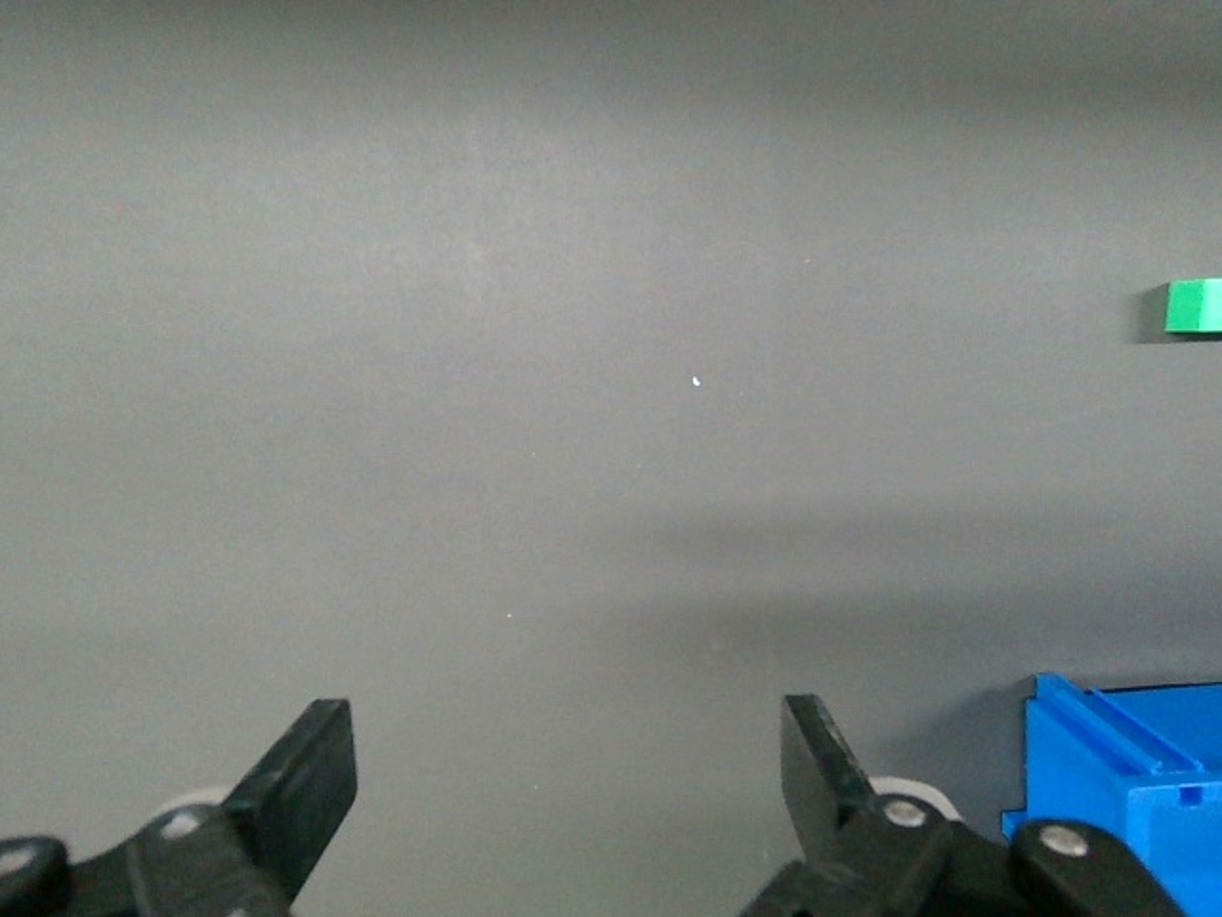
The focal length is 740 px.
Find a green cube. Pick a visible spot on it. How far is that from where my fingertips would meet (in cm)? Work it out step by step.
Where the fingertips would meet: pixel (570, 746), depth ≈ 16.4 cm
Green cube: pixel (1194, 300), depth ≈ 49.9 cm
Ahead = object depth - fingertip depth = 49.9 - 16.4 = 33.5 cm
Right of the fingertips ≈ 40.3 cm
Down from the fingertips ≈ -17.5 cm
Distance = sqrt(ahead^2 + right^2 + down^2) = sqrt(33.5^2 + 40.3^2 + (-17.5)^2) = 55.3 cm
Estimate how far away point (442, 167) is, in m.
0.51
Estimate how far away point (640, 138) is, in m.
0.51
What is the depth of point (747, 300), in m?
0.53
